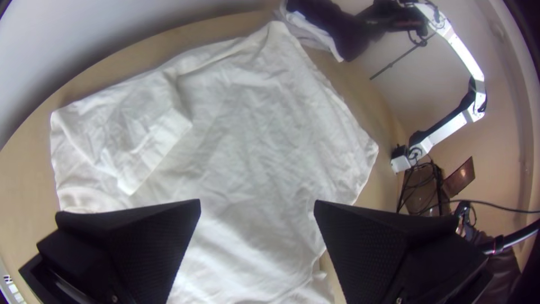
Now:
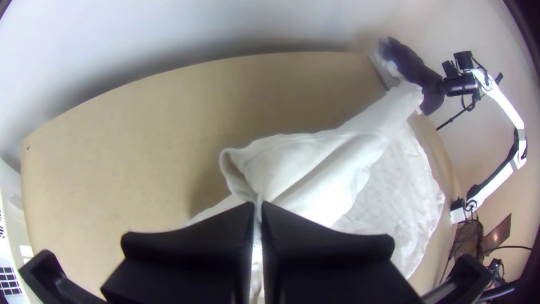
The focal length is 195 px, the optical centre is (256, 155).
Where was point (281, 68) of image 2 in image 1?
[151, 51]
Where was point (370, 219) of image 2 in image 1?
[256, 189]
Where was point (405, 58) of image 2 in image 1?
[313, 5]
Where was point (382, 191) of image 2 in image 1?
[272, 154]
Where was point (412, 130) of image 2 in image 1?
[326, 80]
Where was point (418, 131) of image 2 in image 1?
[337, 79]
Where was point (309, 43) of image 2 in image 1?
[211, 9]
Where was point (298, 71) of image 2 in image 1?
[171, 48]
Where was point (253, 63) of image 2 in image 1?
[123, 56]
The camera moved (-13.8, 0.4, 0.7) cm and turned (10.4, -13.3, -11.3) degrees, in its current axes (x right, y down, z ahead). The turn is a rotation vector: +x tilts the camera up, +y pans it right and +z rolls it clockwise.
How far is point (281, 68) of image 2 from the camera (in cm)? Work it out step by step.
In image 1: (151, 51)
Lens distortion: too large to triangulate
Depth ≈ 36.0 cm
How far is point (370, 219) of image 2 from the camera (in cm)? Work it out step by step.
In image 1: (256, 189)
Lens distortion: too large to triangulate
Depth ≈ 26.9 cm
